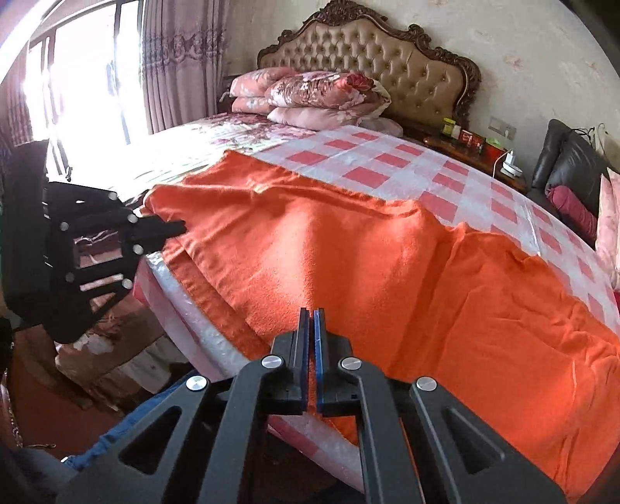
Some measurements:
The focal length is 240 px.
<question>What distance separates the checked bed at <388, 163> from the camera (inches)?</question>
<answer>It's about 15.7 in away.</answer>
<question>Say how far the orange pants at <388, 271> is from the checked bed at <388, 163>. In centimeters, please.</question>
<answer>It's about 28.4 cm.</answer>
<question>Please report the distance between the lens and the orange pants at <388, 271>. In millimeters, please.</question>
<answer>Around 196 mm.</answer>
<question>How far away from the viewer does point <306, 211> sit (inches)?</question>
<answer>I'd say 9.2 in.</answer>
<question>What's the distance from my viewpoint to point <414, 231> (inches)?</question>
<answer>8.6 in or so.</answer>
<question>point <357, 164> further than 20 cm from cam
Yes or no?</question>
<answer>yes</answer>
